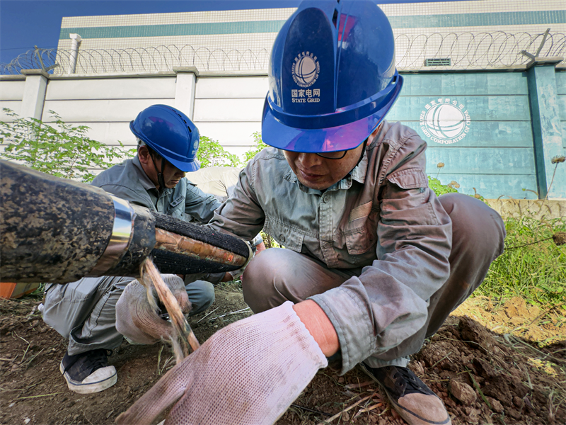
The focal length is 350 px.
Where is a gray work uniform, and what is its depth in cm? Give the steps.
Position in the image: (364, 246)
Edge pixels: (216, 214), (485, 272)
Apparent span = sqrt((485 - 216)^2 + (272 - 214)^2) = 275 px
True span ≈ 66.5 cm
Depth = focal length * true span / apparent span = 350 * 66.5 / 275 = 84.6 cm
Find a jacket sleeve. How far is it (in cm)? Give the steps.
Position in the image: (395, 266)
Edge pixels: (346, 370), (424, 145)
Apparent span = sqrt((424 - 346)^2 + (370 - 145)^2) = 238 px
True span ≈ 45.8 cm
Depth = focal length * true span / apparent span = 350 * 45.8 / 238 = 67.4 cm
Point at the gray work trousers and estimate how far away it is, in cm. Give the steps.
Position in the image: (320, 278)
Edge pixels: (244, 297), (501, 253)
Apparent span = sqrt((501 - 244)^2 + (297 - 253)^2) = 261 px
True span ≈ 64.9 cm
Depth = focal length * true span / apparent span = 350 * 64.9 / 261 = 87.0 cm
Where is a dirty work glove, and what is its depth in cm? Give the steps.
Position in the image: (146, 314)
Edge pixels: (119, 332), (184, 284)
Apparent span = sqrt((184 - 119)^2 + (332 - 284)^2) = 81 px
True span ≈ 17.3 cm
Depth = focal length * true span / apparent span = 350 * 17.3 / 81 = 74.8 cm
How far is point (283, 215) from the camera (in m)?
0.99
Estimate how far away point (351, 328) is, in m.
0.59
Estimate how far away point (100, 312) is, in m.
1.09
